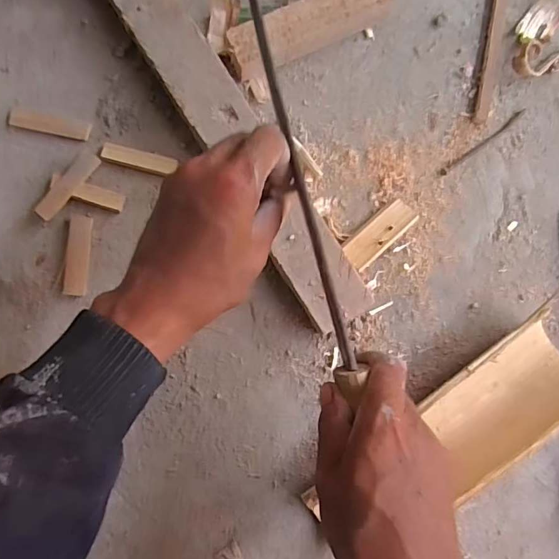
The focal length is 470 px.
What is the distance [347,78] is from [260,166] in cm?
24.1

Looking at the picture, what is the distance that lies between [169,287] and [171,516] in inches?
9.92

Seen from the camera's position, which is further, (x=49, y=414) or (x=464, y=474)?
(x=464, y=474)

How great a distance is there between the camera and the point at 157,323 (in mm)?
260

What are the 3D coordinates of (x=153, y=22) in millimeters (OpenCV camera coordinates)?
(-114, -230, 438)

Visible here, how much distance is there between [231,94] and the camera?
1.409 ft

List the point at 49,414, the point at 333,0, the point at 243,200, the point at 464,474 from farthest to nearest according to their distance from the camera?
1. the point at 333,0
2. the point at 464,474
3. the point at 243,200
4. the point at 49,414

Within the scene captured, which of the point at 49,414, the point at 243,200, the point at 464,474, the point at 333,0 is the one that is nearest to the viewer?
the point at 49,414

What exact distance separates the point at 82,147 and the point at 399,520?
40.9 centimetres

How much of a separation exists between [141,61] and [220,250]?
28.8 centimetres

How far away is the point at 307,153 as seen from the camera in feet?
1.48

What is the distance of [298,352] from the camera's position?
16.91 inches

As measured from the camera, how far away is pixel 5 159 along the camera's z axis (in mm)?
448

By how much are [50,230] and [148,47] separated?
18.8cm

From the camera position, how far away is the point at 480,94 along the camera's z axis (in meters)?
0.47

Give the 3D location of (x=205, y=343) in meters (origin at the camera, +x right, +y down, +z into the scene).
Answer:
(-0.068, 0.060, 0.430)

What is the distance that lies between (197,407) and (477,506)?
266mm

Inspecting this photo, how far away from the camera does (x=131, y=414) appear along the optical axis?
10.39 inches

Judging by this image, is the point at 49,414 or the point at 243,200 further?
the point at 243,200

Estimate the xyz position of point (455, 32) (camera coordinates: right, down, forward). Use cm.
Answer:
(17.1, -23.9, 48.5)

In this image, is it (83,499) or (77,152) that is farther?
(77,152)

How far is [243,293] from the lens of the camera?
0.957 feet

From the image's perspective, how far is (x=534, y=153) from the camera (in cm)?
47.0
